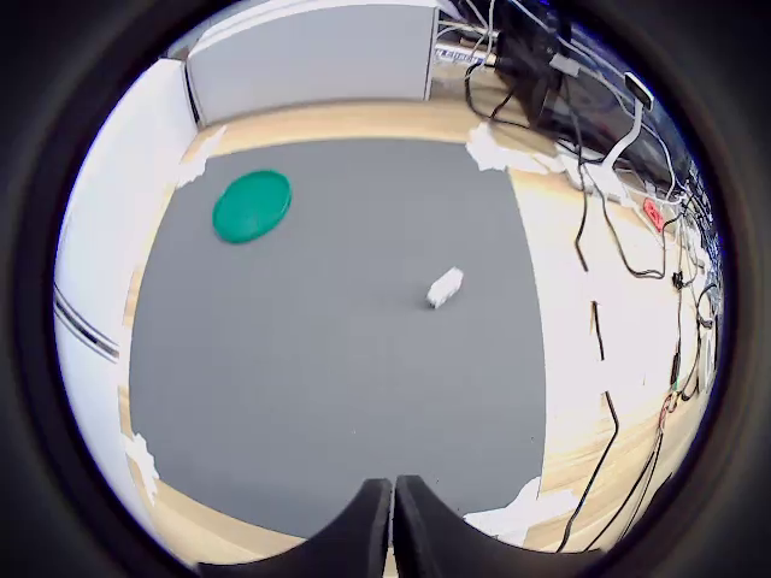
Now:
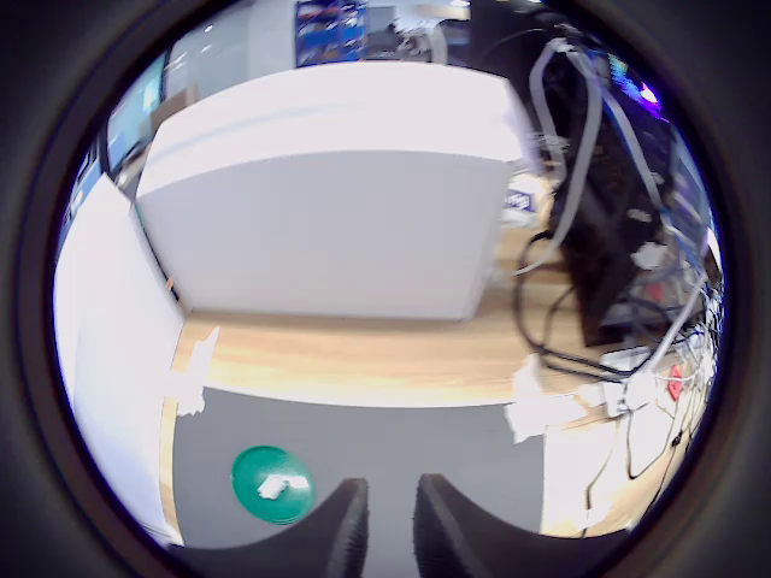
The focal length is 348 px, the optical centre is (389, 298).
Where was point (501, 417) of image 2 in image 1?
[464, 152]
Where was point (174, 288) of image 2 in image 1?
[197, 112]
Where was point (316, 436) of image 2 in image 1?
[300, 162]
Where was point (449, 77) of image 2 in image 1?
out of view
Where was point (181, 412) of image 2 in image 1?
[180, 184]
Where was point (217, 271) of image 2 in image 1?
[239, 80]
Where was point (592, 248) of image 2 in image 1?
[525, 73]
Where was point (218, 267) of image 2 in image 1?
[241, 77]
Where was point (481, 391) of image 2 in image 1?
[441, 134]
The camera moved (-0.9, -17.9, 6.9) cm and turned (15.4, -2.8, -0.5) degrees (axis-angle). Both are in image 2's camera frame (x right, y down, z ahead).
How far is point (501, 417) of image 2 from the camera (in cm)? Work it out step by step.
Match in image 1: (464, 152)
Lens distortion: too large to triangulate
Depth by eye ≈ 28.9 cm
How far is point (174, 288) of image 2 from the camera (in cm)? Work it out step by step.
Match in image 1: (197, 112)
Lens distortion: too large to triangulate
Depth by eye ≈ 33.0 cm
